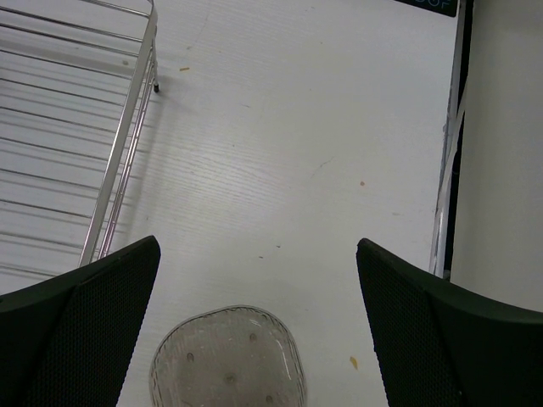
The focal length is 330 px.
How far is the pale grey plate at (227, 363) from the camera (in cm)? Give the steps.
True span ~ 14.4 cm
Edge pixels: (153, 356), (299, 356)
Span in the image = 299 - 153 = 146 px
Depth = focal length * true span / span in the image = 330 * 14.4 / 146 = 32.5 cm
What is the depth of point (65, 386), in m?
0.08
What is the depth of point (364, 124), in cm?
39.8
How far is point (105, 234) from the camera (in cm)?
31.2
